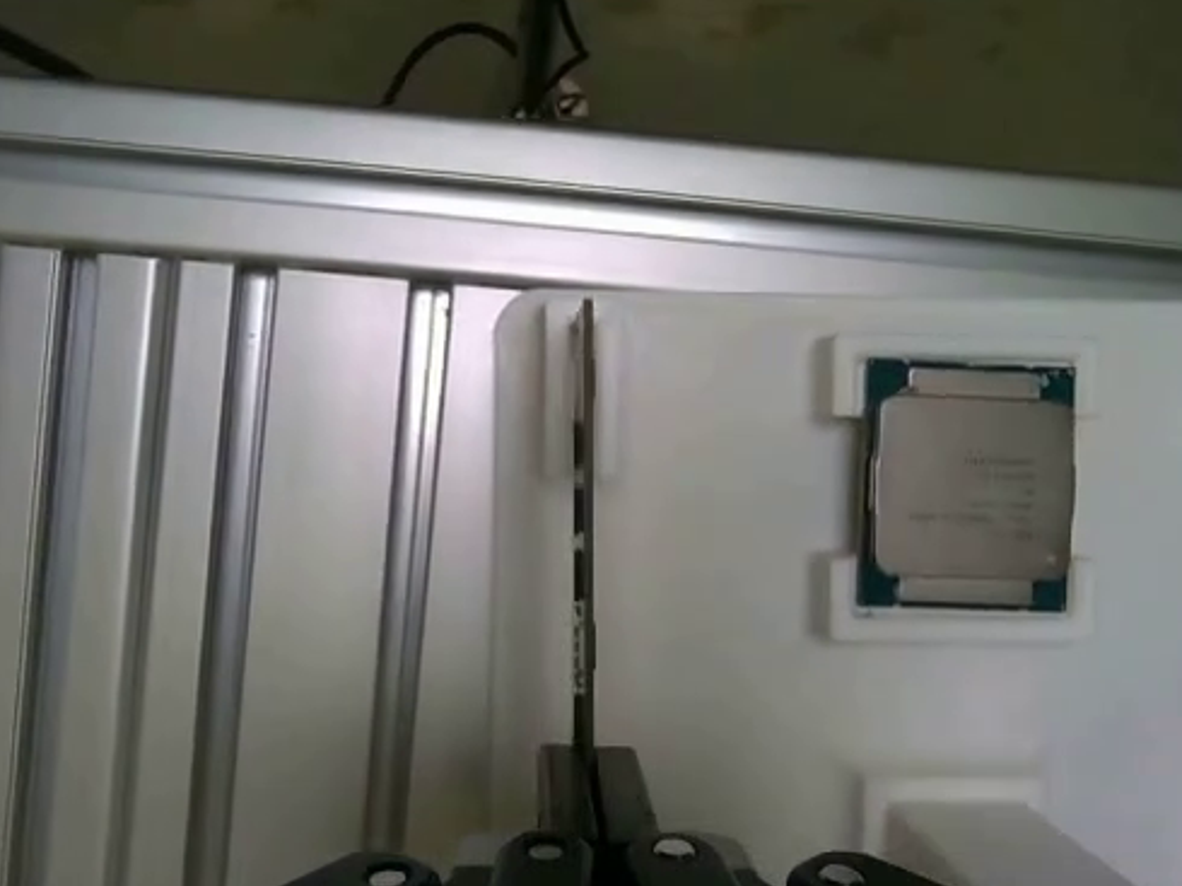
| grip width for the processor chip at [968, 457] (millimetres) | 44 |
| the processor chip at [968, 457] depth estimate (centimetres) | 20 |
